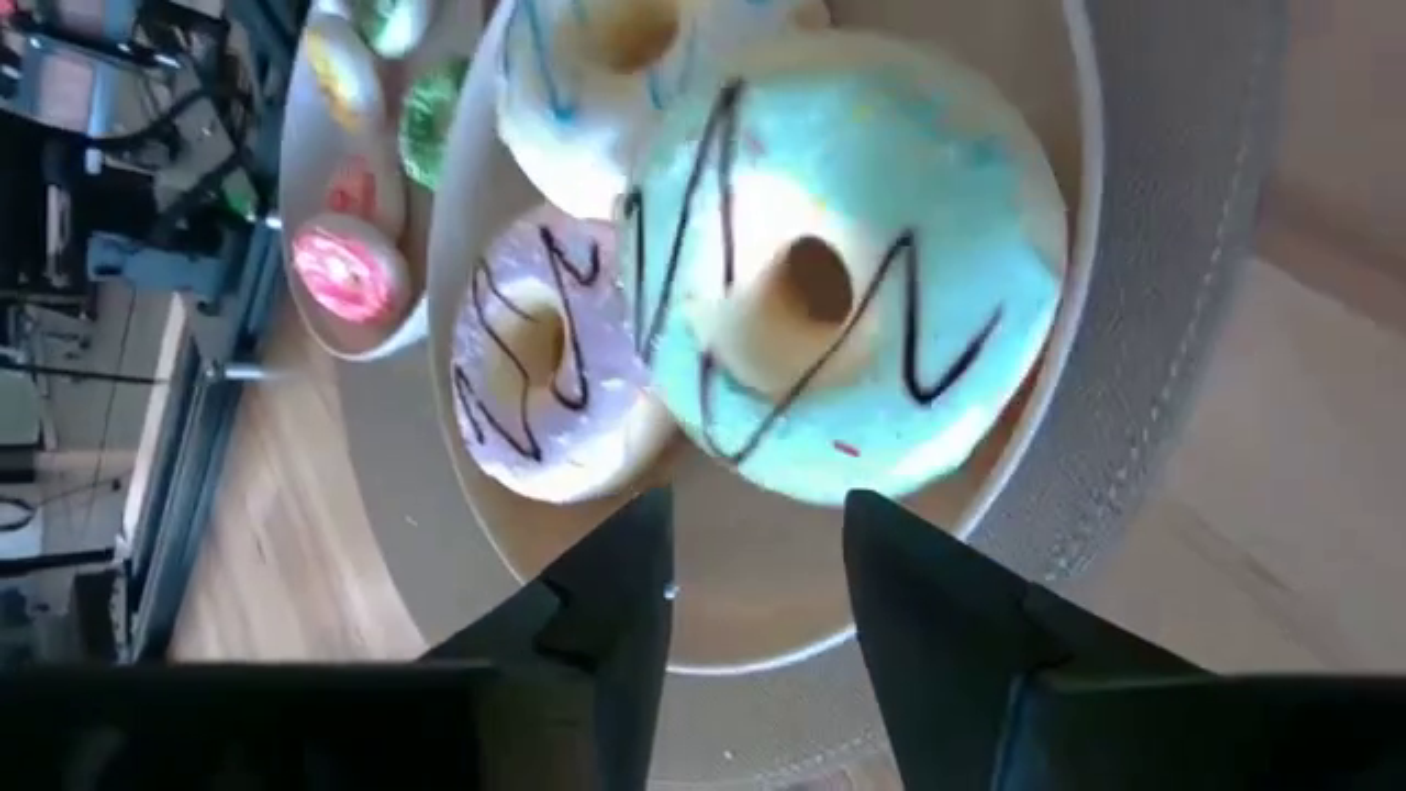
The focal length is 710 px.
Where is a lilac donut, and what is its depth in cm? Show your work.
Position in the image: (539, 361)
Opposite edges: (505, 230), (590, 500)
Apparent size = √((590 - 505)² + (500 - 230)²) = 283 px
Physical size ≈ 8.2 cm
Distance from the camera = focal length · physical size / apparent size = 710 · 8.2 / 283 = 20.6 cm
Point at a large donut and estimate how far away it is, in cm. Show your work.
Position in the image: (835, 286)
Opposite edges: (735, 465), (939, 56)
Apparent size = √((939 - 735)² + (465 - 56)²) = 457 px
Physical size ≈ 8.5 cm
Distance from the camera = focal length · physical size / apparent size = 710 · 8.5 / 457 = 13.2 cm
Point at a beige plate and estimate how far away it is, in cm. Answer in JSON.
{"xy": [759, 576], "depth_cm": 18.5}
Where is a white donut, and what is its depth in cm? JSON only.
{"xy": [587, 53], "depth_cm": 16.5}
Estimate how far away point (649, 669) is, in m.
0.081
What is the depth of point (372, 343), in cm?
31.7
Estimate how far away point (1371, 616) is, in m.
0.112
